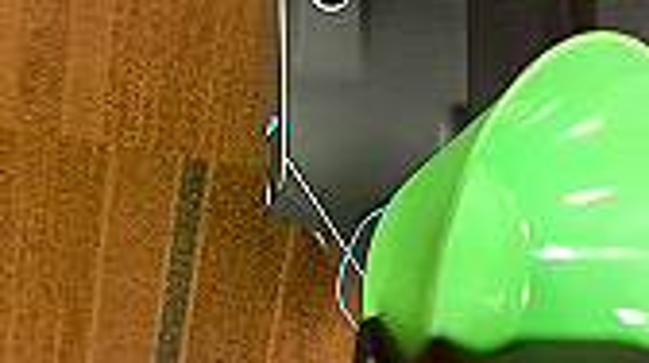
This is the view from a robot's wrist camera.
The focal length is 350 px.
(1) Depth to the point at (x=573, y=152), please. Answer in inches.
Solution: Roughly 6.6 in.
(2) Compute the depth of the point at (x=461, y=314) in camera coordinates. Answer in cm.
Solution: Roughly 17.3 cm.
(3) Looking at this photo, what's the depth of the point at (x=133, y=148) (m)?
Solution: Roughly 0.658 m.
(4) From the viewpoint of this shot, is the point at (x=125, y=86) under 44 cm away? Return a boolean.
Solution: False
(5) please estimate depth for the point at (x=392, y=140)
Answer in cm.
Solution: Roughly 42.2 cm.
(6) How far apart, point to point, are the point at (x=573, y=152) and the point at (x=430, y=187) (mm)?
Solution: Roughly 97 mm.
